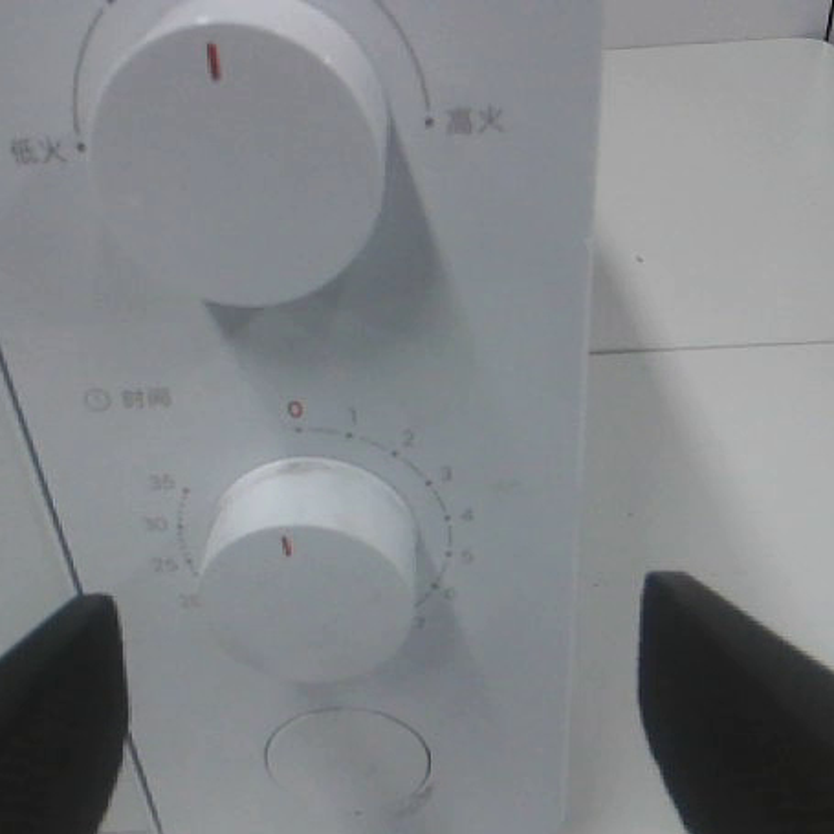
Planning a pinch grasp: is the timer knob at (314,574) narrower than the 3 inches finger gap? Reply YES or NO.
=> YES
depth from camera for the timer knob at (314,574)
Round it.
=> 6 inches
